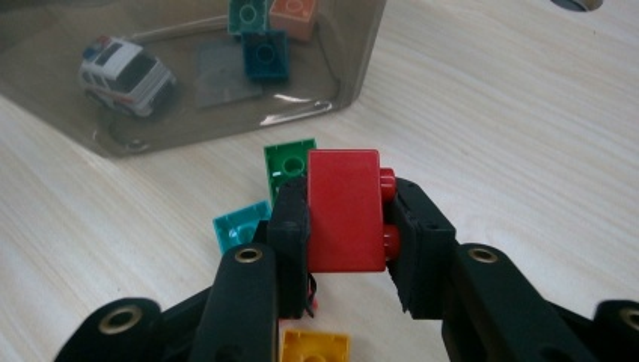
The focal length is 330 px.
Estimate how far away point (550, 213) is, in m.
0.204
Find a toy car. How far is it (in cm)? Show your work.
Pixel: (127, 80)
Edge pixels: (113, 107), (138, 46)
Apparent size = √((138 − 113)² + (107 − 46)²) = 66 px
True size ≈ 4.4 cm
Distance from the camera = focal length × true size / apparent size = 330 × 4.4 / 66 = 22.0 cm
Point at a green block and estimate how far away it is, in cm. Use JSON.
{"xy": [287, 154], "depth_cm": 20.1}
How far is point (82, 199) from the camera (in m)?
0.212
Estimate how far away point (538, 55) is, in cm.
26.6
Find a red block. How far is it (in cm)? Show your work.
Pixel: (348, 181)
Edge pixels: (351, 151), (351, 270)
Apparent size = 270 − 151 = 119 px
True size ≈ 3.3 cm
Distance from the camera = focal length × true size / apparent size = 330 × 3.3 / 119 = 9.2 cm
